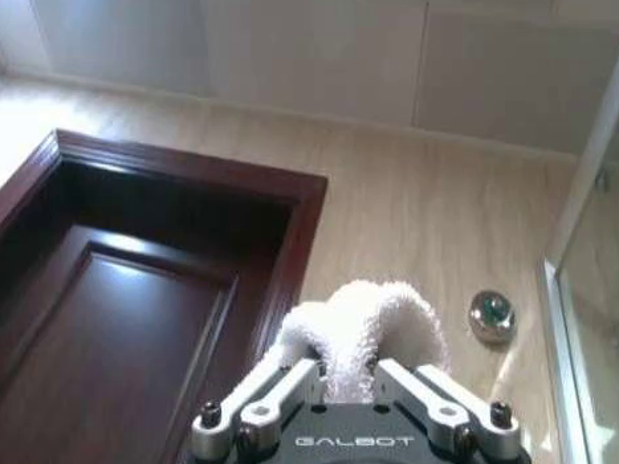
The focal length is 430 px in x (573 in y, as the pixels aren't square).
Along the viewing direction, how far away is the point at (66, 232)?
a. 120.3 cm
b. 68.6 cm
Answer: a.
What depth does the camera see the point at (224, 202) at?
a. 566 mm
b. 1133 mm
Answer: b.
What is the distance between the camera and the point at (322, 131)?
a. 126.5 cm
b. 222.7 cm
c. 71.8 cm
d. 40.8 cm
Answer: a.
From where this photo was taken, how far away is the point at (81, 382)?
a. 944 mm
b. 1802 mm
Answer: a.
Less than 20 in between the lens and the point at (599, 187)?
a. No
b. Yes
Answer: a.
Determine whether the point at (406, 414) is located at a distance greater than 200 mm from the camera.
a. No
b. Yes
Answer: a.
